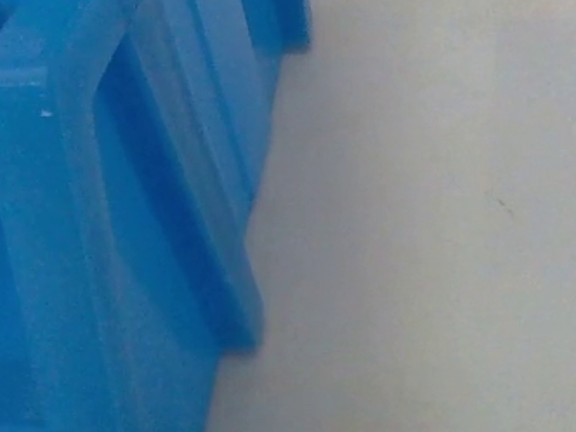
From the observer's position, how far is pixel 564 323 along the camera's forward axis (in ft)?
0.573

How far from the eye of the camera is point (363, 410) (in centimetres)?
16.9

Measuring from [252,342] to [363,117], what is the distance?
0.098m

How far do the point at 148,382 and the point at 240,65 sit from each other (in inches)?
4.12

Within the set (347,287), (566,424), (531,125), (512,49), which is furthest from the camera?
(512,49)

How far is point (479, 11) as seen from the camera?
273 millimetres

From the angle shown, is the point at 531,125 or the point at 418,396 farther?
the point at 531,125

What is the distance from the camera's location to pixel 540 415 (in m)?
0.159

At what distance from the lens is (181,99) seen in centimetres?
13.9

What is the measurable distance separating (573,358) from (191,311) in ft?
0.316

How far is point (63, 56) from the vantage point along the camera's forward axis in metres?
0.092

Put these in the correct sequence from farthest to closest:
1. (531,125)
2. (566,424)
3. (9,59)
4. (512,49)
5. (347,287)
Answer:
(512,49), (531,125), (347,287), (566,424), (9,59)

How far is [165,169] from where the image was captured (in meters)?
0.134

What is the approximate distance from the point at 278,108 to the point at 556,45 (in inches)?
4.16

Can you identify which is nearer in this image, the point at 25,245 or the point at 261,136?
the point at 25,245

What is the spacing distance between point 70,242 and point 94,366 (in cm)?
2.0

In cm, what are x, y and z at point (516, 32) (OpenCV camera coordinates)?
(8.8, -7.0, 26.0)

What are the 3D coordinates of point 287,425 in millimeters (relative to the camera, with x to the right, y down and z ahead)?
(0, 53, 170)

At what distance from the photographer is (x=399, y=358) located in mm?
177

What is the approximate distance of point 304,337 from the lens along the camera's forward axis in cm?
18.7

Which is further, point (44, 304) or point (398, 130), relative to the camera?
point (398, 130)

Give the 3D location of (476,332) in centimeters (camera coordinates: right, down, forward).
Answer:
(5.0, 3.1, 17.8)

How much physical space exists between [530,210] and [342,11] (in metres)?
0.131
